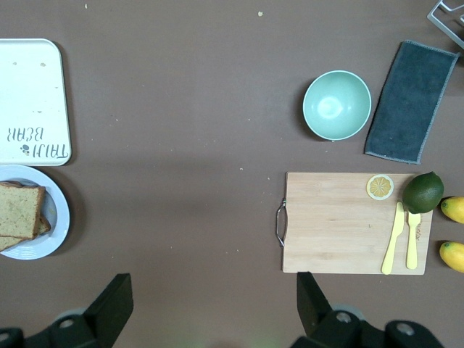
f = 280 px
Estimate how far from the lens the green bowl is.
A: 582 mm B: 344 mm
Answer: A
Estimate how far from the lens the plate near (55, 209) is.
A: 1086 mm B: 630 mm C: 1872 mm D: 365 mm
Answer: B
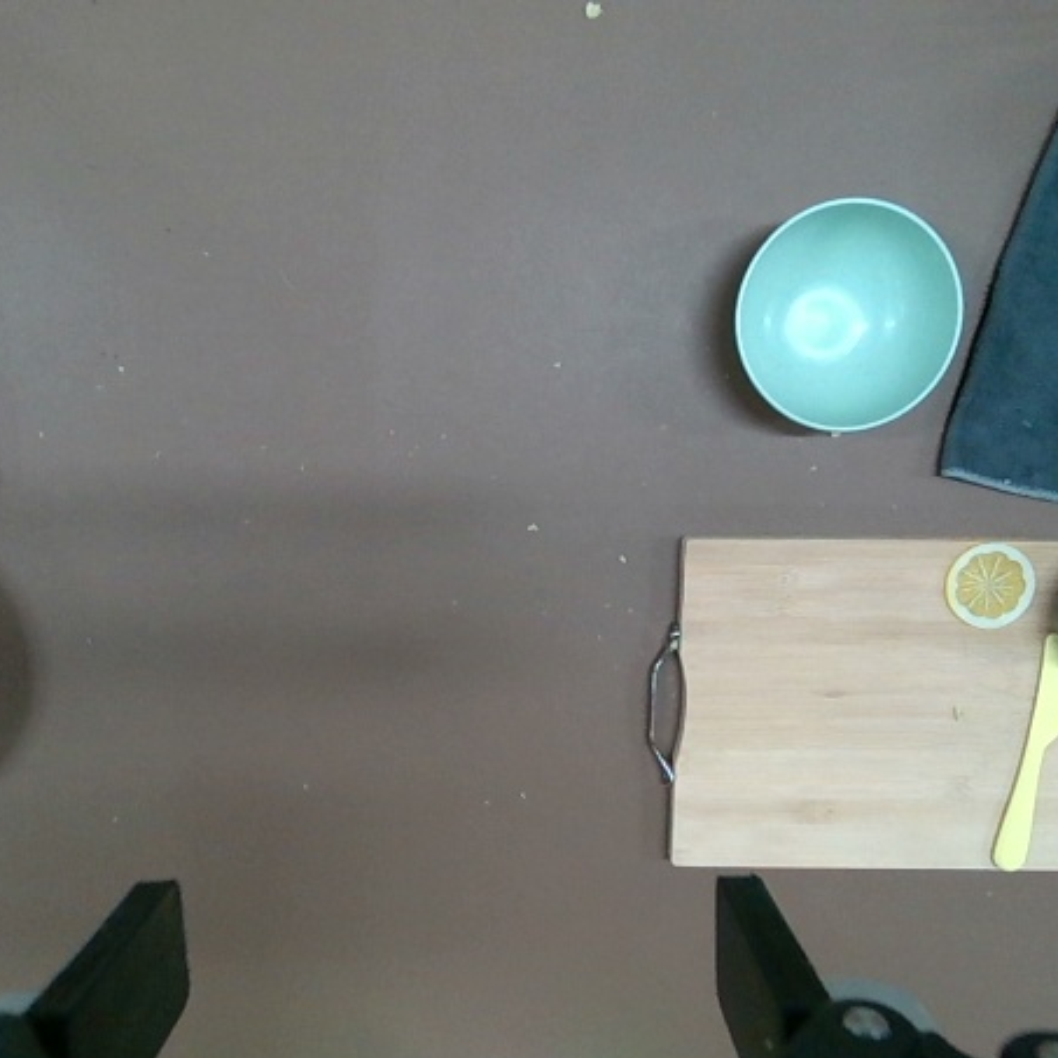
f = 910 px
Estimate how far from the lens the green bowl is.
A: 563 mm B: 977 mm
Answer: A
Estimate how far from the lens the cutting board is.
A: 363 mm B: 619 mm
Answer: B
